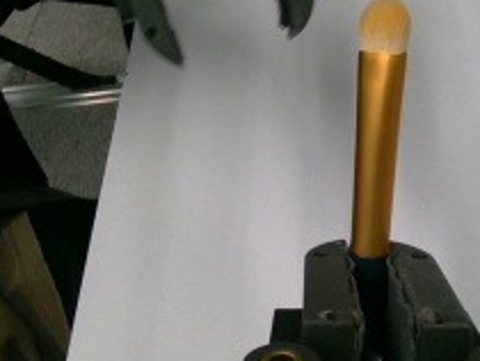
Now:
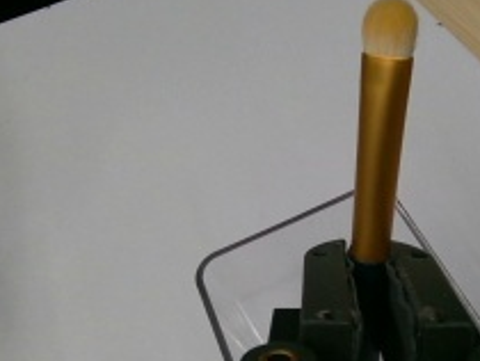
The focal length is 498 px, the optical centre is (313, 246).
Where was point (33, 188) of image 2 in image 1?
[463, 24]
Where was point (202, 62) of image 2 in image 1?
out of view
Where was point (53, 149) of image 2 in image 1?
out of view
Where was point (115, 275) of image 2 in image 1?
out of view
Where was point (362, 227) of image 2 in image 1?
on the gripper
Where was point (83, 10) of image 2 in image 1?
out of view
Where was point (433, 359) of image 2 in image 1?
on the gripper
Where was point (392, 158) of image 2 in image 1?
on the gripper
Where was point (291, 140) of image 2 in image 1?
out of view
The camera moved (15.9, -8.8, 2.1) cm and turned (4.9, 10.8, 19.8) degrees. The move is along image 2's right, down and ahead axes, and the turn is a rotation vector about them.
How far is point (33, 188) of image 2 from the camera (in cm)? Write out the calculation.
In image 1: (463, 24)
Lens distortion: small
Without the rotation = (463, 24) rotated by (-4.9, -10.8, -19.8) degrees = (292, 58)
Parallax in x = 292 - 33 = 259 px
Pixels from centre = 292 - 313 = -21 px
Depth = (focal length * move right - pixels from centre * move ahead) / parallax = (498 * 15.9 - (-21) * 2.1) / 259 = (7918.2 - (-44.1)) / 259 = 7962.3 / 259 = 30.7 cm
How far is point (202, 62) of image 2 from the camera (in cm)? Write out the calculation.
In image 1: out of view, so can't triangulate
Depth: about 34.2 cm
